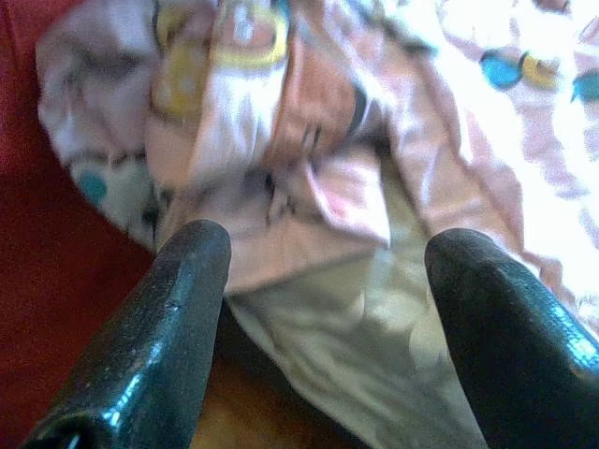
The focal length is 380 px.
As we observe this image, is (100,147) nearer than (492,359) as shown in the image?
No

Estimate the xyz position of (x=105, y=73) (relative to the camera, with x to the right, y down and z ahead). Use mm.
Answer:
(-160, -122, 308)

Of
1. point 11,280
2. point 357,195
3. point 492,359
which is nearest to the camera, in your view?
point 492,359

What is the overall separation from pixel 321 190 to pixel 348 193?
2.2 centimetres

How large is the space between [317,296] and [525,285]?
0.256 metres

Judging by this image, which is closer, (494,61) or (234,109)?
(234,109)

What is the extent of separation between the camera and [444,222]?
30.1cm

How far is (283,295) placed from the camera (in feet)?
1.102

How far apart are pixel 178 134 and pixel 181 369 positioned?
220 mm

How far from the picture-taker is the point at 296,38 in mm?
274

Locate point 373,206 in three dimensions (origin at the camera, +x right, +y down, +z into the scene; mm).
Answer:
(57, -13, 299)

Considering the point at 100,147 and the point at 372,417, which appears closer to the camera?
the point at 100,147

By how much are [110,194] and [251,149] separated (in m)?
0.131

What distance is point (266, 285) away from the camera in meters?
0.340

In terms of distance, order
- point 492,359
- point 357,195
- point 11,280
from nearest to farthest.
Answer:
point 492,359 → point 357,195 → point 11,280

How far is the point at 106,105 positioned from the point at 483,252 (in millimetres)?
315

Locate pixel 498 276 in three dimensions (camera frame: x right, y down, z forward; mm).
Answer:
(38, 10, 72)

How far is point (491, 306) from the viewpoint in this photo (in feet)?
0.235

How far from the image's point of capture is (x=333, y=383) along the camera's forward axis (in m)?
0.383

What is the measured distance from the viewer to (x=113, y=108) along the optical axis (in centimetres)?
30.4

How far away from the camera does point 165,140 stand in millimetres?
264

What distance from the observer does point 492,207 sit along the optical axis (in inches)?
11.76

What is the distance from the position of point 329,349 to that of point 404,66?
25.4 centimetres
